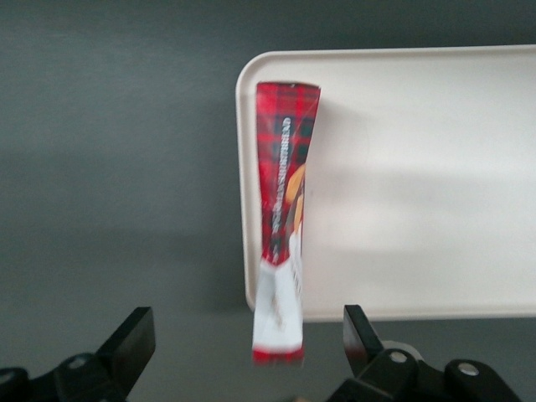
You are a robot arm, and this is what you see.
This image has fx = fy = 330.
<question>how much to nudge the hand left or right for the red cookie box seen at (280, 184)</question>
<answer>2.0 cm right.</answer>
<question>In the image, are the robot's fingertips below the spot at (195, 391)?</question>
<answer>No.</answer>
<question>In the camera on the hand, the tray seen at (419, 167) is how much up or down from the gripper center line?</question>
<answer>6.3 cm up.</answer>
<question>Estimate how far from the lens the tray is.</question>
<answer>31.5 cm.</answer>
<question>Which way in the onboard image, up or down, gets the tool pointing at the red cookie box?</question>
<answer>Up.</answer>
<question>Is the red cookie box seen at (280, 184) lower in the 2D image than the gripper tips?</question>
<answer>No.</answer>
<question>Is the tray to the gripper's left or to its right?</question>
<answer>Right.</answer>
